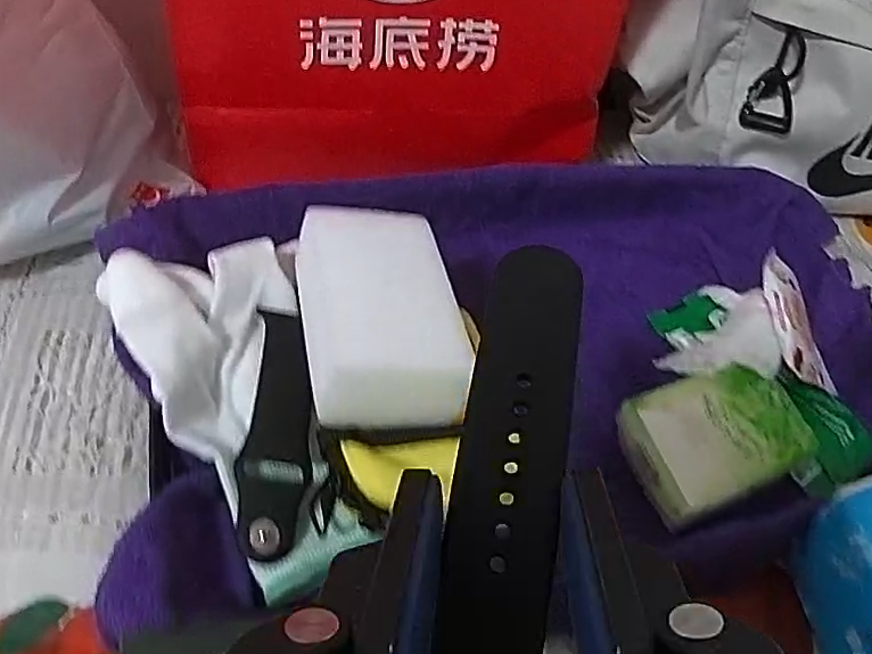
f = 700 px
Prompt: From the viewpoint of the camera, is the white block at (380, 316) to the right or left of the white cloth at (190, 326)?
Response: right

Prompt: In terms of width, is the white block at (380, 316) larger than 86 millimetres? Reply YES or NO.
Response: NO

